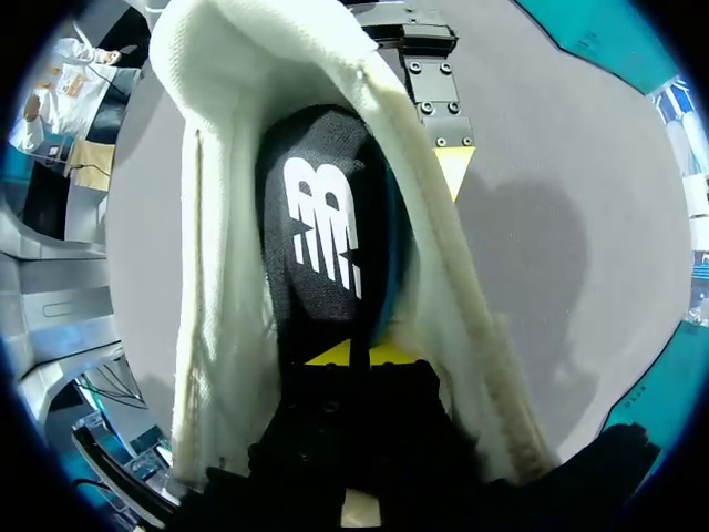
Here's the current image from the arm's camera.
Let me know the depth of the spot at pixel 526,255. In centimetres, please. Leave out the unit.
12.0
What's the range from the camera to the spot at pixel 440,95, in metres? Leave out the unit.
0.078
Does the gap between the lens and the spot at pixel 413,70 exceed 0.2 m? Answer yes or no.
No.
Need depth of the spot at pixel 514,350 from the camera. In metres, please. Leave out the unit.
0.121
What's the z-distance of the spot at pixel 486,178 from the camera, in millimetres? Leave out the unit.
124
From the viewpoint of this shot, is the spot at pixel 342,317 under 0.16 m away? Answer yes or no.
Yes.
